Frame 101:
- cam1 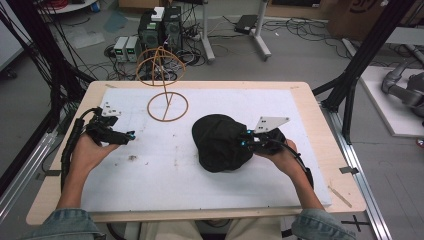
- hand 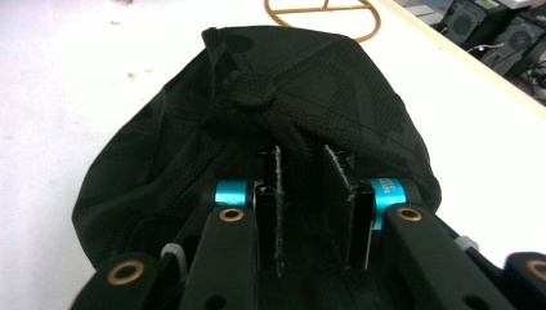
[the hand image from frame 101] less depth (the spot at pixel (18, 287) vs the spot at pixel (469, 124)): The spot at pixel (18, 287).
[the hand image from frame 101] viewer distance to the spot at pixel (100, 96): 9.4 inches.
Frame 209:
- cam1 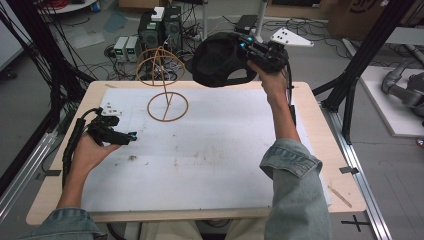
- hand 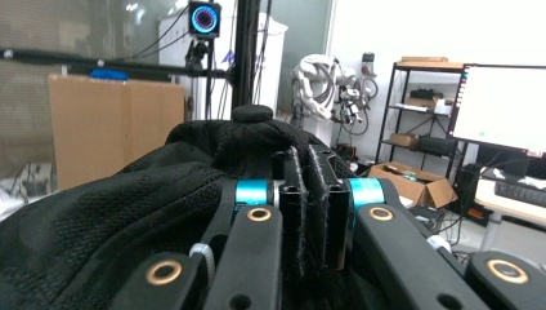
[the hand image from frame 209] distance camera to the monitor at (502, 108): 50.4 inches.
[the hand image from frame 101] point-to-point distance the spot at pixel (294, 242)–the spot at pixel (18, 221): 7.1 inches.
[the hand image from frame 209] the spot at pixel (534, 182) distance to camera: 48.1 inches.
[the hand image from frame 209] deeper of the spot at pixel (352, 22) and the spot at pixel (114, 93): The spot at pixel (352, 22).
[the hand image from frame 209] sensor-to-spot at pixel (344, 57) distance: 133.4 inches.
